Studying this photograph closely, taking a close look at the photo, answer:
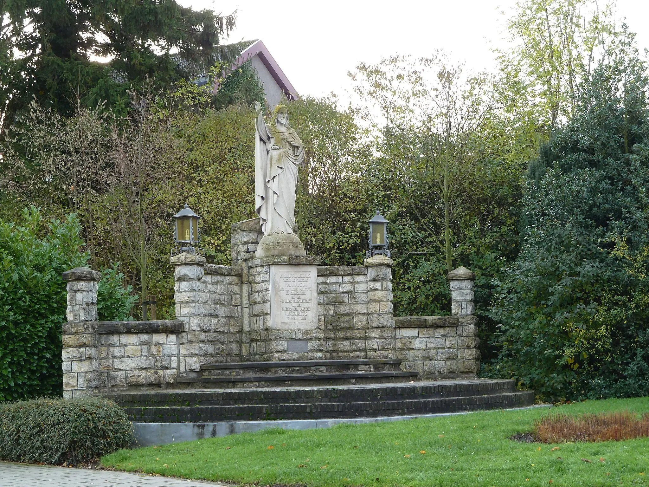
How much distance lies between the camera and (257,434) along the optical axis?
32.4 ft

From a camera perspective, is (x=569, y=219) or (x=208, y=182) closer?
(x=569, y=219)

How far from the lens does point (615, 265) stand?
13273mm

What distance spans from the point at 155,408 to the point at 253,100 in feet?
52.7

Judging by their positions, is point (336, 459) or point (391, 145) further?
point (391, 145)

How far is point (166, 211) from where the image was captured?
20500mm

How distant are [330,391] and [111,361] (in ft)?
13.9

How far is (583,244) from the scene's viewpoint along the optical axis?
13.7 metres

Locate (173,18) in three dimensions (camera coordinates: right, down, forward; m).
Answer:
(-4.65, -6.92, 22.52)

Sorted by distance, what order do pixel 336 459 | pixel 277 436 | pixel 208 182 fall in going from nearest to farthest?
pixel 336 459 < pixel 277 436 < pixel 208 182

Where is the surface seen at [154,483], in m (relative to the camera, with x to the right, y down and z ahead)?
(-1.84, 2.60, 7.93)

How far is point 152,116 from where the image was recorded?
69.5ft

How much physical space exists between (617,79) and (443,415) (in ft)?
26.2

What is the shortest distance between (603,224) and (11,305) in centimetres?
1113

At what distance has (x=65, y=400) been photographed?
1059 cm

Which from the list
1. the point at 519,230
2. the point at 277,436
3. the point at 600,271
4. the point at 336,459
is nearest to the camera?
the point at 336,459

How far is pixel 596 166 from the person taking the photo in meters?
14.6

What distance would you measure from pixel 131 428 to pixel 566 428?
599cm

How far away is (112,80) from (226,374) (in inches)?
472

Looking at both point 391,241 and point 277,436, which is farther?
point 391,241

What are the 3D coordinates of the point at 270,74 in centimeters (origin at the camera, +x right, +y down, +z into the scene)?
(-239, -749, 3238)

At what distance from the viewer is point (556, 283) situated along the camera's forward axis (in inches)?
543

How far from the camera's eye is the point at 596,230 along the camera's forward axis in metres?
13.8
